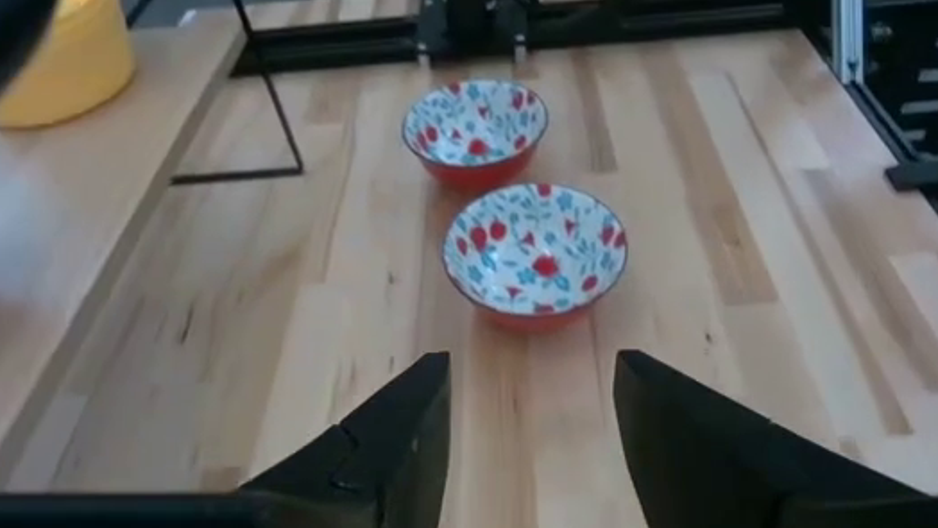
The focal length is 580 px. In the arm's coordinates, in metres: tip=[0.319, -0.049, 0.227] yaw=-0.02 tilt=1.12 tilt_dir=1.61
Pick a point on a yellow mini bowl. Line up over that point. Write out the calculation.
Yellow mini bowl: pixel (77, 74)
Where the gripper would land: below the picture
Offset right in the picture ≈ -0.261 m
Offset up in the picture ≈ 0.267 m
Picture right, in the arm's axes = (cos(yaw), sin(yaw)) = (cos(-0.02), sin(-0.02)) = (1.000, -0.020)
Picture up, in the arm's axes = (-sin(yaw), cos(yaw)) = (0.020, 1.000)
Move = offset right * picture right + offset up * picture up = -0.261 * (1.000, -0.020) + 0.267 * (0.020, 1.000) = (-0.256, 0.272) m
New position = tip + move = (0.319, -0.049) + (-0.256, 0.272) = (0.063, 0.223) m
Length of the move = sqrt((-0.256)^2 + 0.272^2) = 0.374 m
Already lined up (within 0.02 m)? 0.374 >= 0.02, so no
